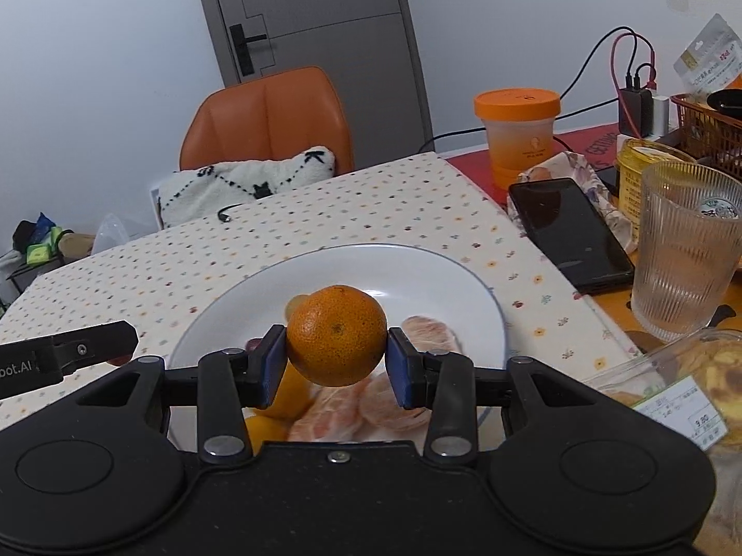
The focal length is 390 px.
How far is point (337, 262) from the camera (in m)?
0.306
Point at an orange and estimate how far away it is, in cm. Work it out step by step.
Position in the image: (337, 335)
Edges: (335, 285), (339, 387)
Size in pixels = √((339 - 335)² + (387 - 285)²) = 102 px
Real size ≈ 3.7 cm
Distance from the camera = focal length · real size / size in pixels = 390 · 3.7 / 102 = 14.1 cm
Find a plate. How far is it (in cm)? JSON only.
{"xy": [431, 272], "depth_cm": 26.6}
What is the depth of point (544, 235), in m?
0.300
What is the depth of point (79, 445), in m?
0.047
